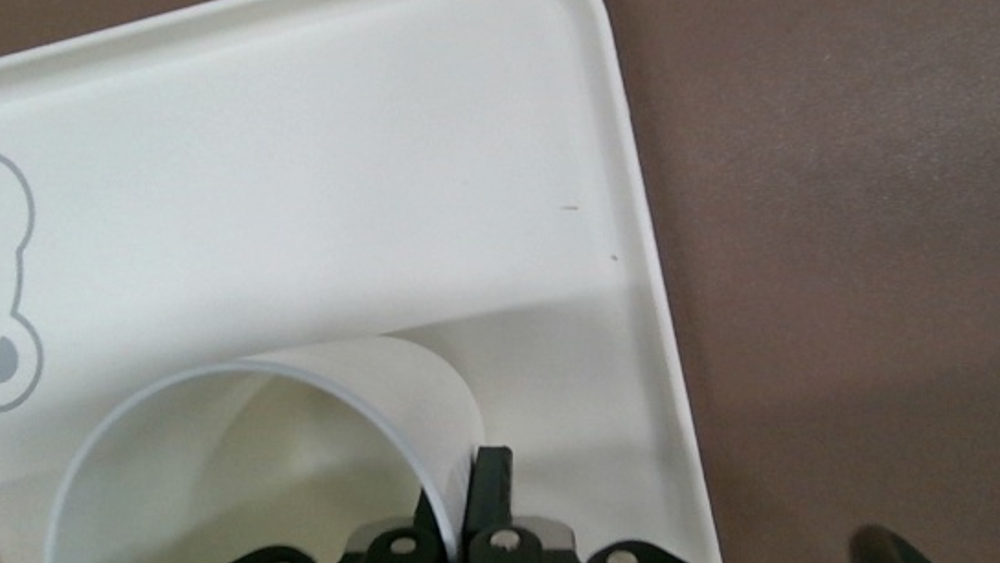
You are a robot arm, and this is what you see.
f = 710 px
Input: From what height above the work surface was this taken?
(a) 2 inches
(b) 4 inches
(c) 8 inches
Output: (c)
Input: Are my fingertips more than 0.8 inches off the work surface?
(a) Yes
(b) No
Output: (a)
